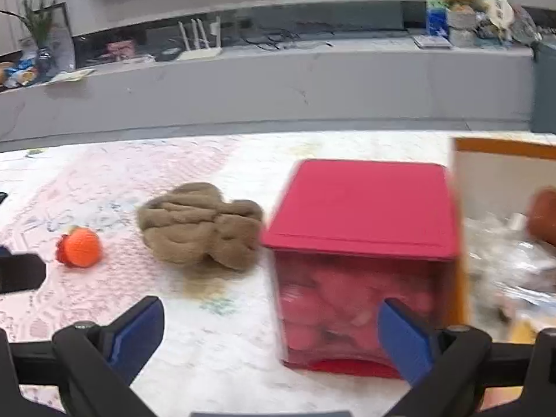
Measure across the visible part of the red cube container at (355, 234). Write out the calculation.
True span: about 15.7 cm
Opposite edges: (355, 374), (363, 161)
Apparent span = sqrt((363 - 355)^2 + (374 - 161)^2) = 213 px
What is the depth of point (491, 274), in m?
0.300
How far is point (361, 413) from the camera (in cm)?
26.5
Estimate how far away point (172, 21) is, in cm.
192.1
